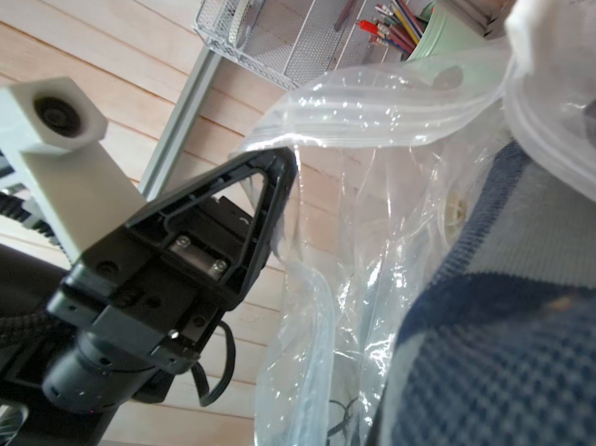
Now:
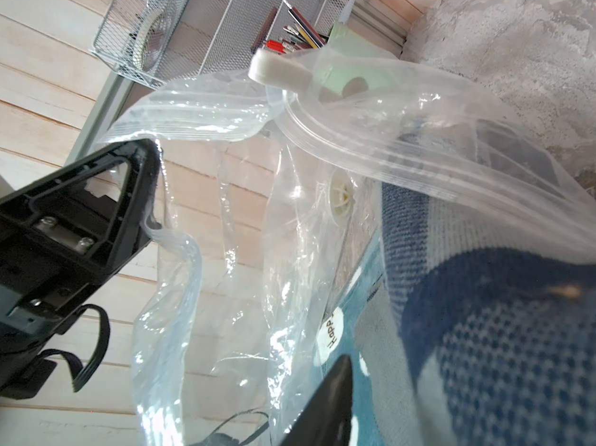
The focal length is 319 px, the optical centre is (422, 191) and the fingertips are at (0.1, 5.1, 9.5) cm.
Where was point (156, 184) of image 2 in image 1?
[289, 197]
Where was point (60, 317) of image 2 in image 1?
[198, 354]
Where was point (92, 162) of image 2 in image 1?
[227, 174]
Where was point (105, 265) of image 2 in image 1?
[239, 293]
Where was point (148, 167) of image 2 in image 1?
[285, 181]
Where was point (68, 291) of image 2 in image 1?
[202, 320]
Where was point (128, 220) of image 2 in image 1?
[262, 241]
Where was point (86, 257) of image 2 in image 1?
[220, 283]
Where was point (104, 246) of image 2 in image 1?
[238, 271]
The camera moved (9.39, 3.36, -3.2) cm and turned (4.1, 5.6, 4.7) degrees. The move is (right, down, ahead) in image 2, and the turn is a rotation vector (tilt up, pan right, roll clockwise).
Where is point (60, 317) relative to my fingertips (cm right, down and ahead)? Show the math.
In image 1: (198, 354)
Lens distortion: small
With the camera's turn undone = (198, 354) rotated by (-4.1, -5.6, -4.7) degrees = (153, 420)
Shift in y = 420 - 317 = 103 px
Pixels from centre = 420 - 191 = 229 px
Depth = (focal length * move down - pixels from centre * move ahead) / shift = (319 * 3.36 - 229 * (-3.2)) / 103 = (1071.84 - (-732.8)) / 103 = 1804.64 / 103 = 17.5 cm
Right of the camera: about -19.9 cm
Down from the camera: about 6.5 cm
From the fingertips = (right, down, depth) - fingertips = (-19.9, 6.5, 17.5) - (0.1, 5.1, 9.5) = (-20.0, 1.4, 8.0) cm
Between the fingers? no
